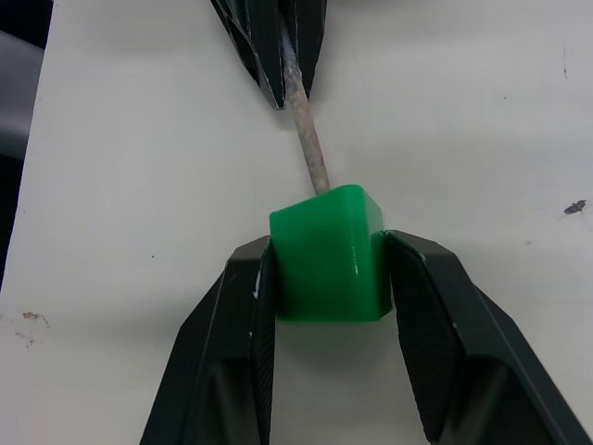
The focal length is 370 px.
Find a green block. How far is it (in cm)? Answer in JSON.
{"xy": [328, 235], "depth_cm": 8.1}
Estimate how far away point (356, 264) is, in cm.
7.7
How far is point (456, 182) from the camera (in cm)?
9.5
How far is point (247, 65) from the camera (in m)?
0.10
